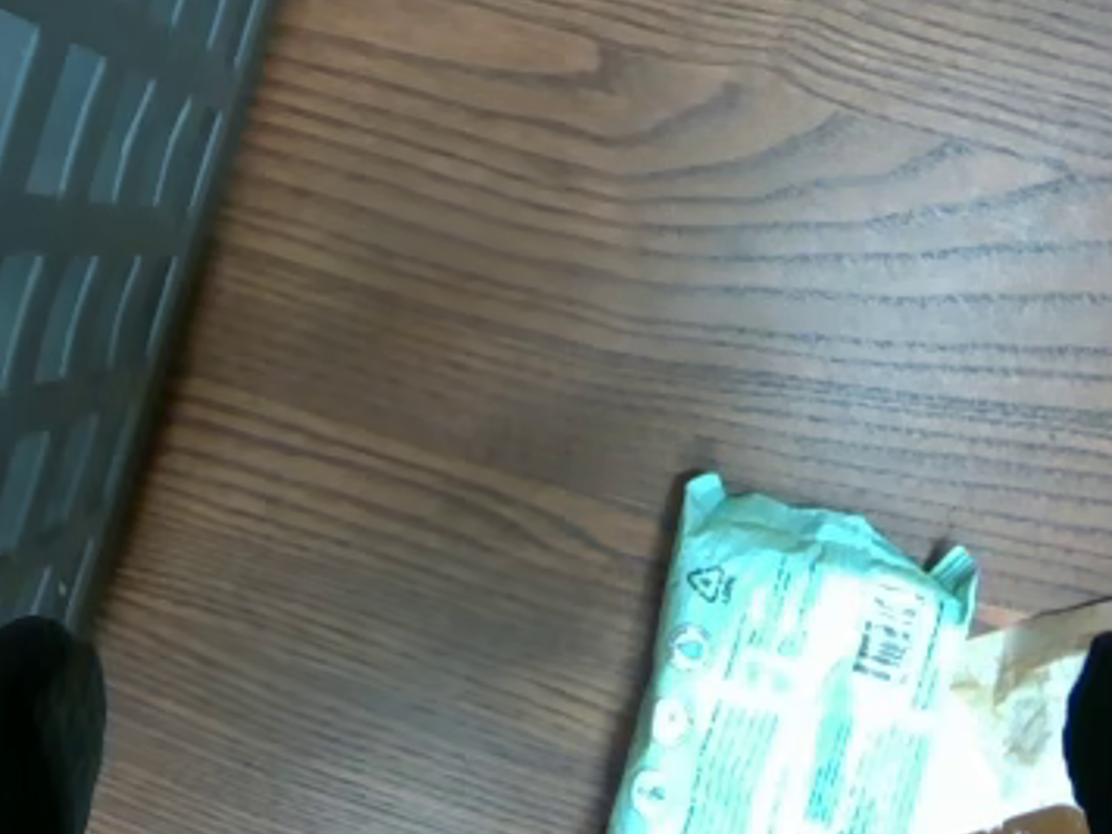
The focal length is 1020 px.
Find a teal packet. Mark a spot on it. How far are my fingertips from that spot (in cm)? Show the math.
Where the fingertips would meet: at (558, 679), depth ≈ 9.5 cm
Teal packet: at (810, 632), depth ≈ 25.7 cm
Ahead = object depth - fingertip depth = 25.7 - 9.5 = 16.2 cm
Right of the fingertips ≈ 6.2 cm
Down from the fingertips ≈ 4.5 cm
Distance = sqrt(ahead^2 + right^2 + down^2) = sqrt(16.2^2 + 6.2^2 + 4.5^2) = 17.9 cm
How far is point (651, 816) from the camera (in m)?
0.257
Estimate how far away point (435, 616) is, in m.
0.288
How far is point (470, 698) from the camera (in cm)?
28.8
